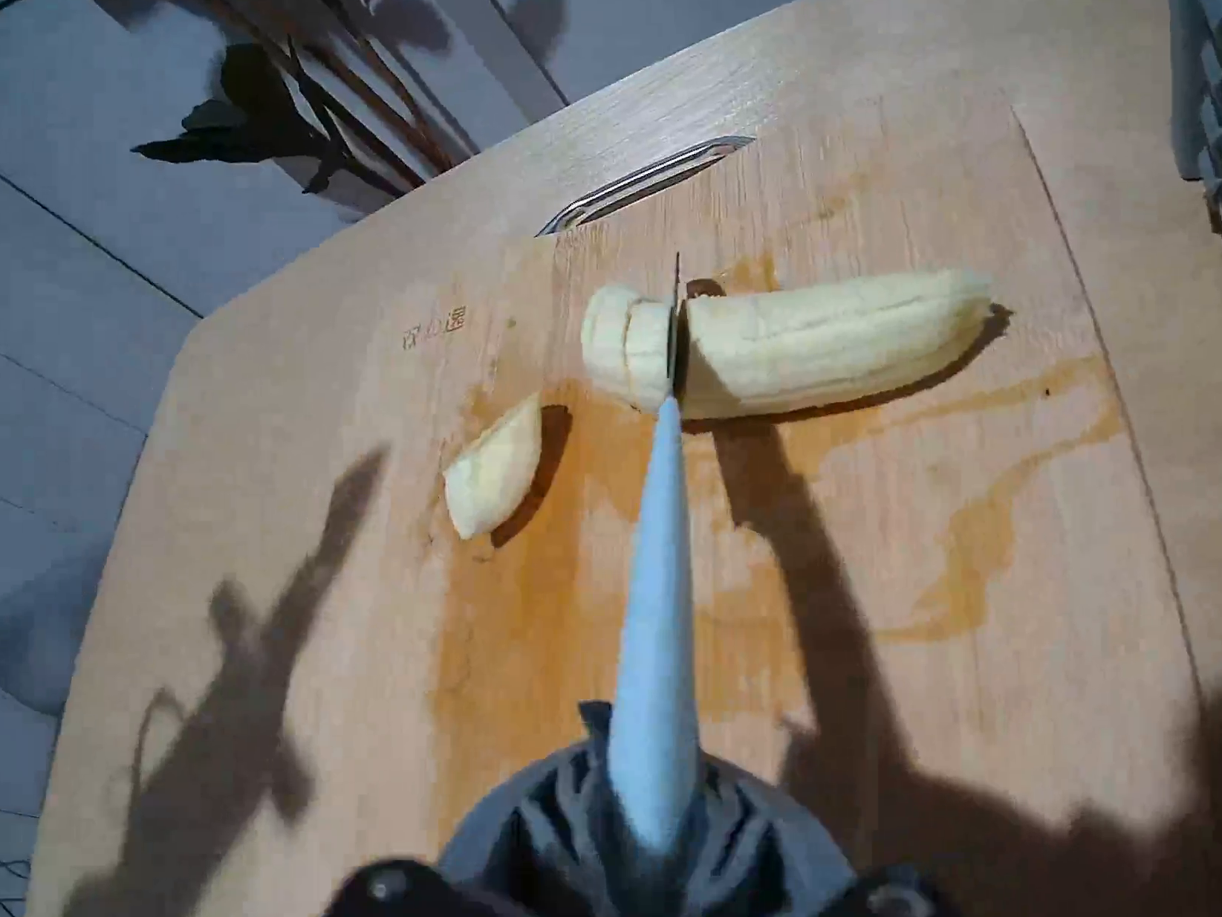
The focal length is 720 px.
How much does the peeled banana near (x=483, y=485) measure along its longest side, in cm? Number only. 3.6
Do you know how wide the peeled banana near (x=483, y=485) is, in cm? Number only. 2.2
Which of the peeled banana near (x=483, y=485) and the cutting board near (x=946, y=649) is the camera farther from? peeled banana
